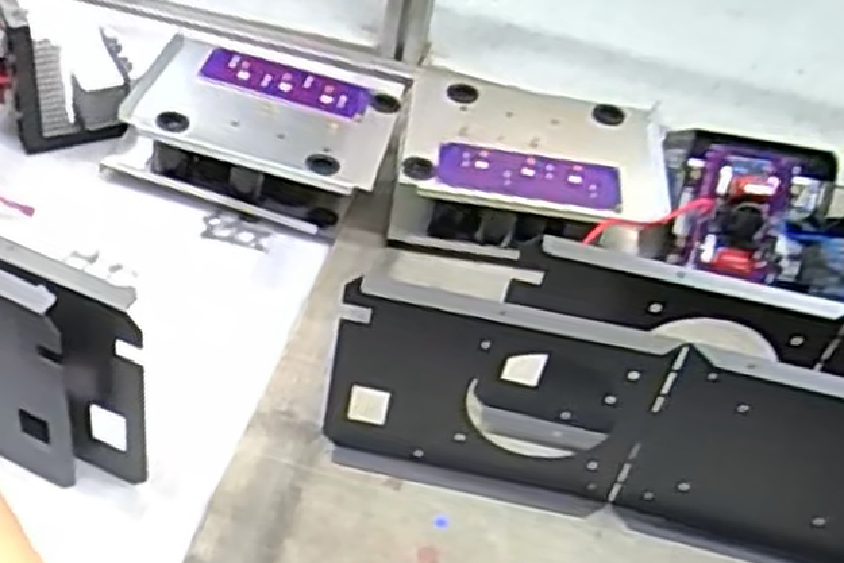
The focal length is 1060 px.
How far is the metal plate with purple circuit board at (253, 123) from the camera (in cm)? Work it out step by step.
Opposite edges: (130, 89), (382, 166)
Real size ≈ 21.3 cm
Size in pixels = √((382 - 130)² + (166 - 89)²) = 264 px
Distance from the camera = focal length · real size / size in pixels = 1060 · 21.3 / 264 = 85.5 cm
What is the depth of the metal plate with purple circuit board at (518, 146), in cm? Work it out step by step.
Opposite edges: (401, 135), (669, 187)
Real size ≈ 21.9 cm
Size in pixels = √((669 - 401)² + (187 - 135)²) = 273 px
Distance from the camera = focal length · real size / size in pixels = 1060 · 21.9 / 273 = 85.0 cm
